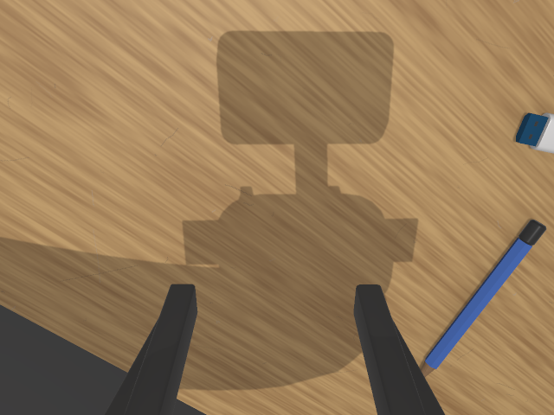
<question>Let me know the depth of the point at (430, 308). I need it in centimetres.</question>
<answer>The depth is 24.8 centimetres.</answer>
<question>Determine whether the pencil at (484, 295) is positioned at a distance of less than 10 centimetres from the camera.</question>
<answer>nope</answer>
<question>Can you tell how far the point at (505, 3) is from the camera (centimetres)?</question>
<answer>It's about 18.7 centimetres away.</answer>
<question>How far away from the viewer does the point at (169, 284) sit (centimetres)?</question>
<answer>That's 23.3 centimetres.</answer>
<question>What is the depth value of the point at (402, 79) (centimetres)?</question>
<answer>Close to 19.7 centimetres.</answer>
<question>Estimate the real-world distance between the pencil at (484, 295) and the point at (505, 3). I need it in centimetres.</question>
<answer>Somewhere around 14.5 centimetres.</answer>
